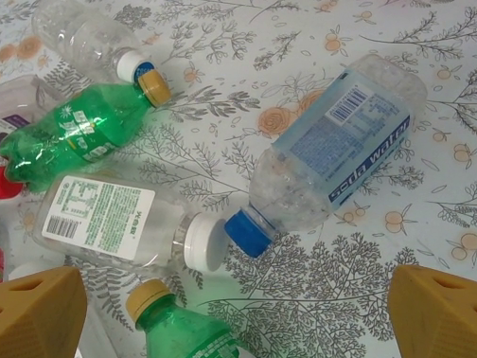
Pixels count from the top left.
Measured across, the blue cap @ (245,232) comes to 0.7 in.
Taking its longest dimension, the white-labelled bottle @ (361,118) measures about 6.2 in.
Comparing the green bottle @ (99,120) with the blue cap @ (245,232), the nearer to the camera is the blue cap.
